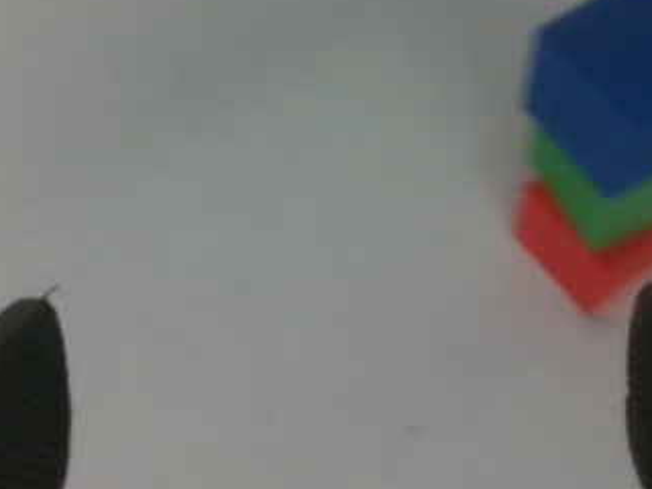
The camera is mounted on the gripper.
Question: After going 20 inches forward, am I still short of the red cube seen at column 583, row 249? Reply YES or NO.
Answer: NO.

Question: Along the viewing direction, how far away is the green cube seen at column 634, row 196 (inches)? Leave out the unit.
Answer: 13.7

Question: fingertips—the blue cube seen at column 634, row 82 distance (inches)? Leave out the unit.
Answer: 8.9

